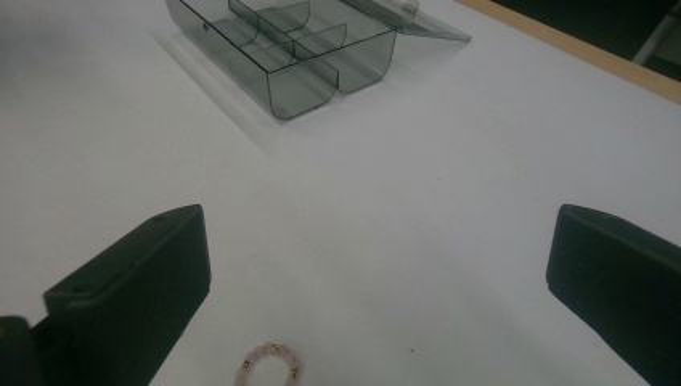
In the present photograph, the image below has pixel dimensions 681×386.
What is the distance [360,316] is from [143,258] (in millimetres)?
129

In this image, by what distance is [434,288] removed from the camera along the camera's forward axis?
0.612 ft

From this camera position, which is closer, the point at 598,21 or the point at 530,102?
the point at 530,102

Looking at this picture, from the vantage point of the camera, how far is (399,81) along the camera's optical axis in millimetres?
317

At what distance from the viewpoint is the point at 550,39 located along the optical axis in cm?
41.8

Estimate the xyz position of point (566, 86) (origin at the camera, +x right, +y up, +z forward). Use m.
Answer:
(0.216, 0.102, 0.330)

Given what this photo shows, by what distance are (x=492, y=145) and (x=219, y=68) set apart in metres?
0.240

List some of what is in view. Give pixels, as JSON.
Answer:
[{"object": "small pink bead ring", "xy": [270, 365]}]

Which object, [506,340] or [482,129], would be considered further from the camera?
[482,129]

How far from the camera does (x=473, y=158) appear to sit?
0.842 ft

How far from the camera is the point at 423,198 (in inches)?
8.96

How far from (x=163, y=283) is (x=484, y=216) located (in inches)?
7.80

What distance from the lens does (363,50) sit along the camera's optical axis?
0.272m

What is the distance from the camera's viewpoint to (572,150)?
27.0 centimetres

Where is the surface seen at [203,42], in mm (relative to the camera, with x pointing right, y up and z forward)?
(-120, 132, 306)

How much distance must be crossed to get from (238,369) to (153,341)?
10.1 centimetres

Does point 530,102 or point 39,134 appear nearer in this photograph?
point 39,134

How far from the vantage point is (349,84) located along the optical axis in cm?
28.9
